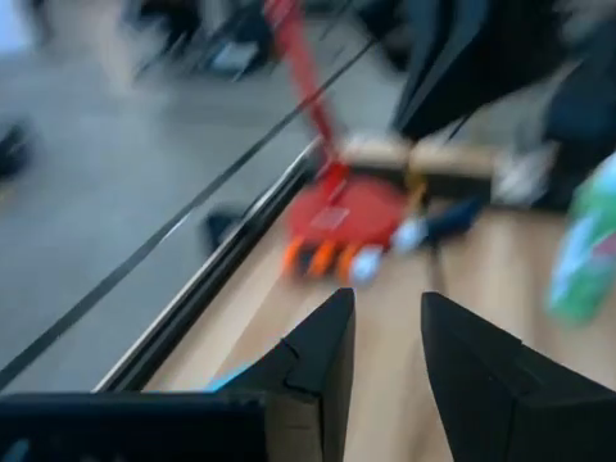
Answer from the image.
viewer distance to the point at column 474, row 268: 44.6 cm
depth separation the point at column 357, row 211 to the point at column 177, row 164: 210.7 cm
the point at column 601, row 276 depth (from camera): 33.5 cm
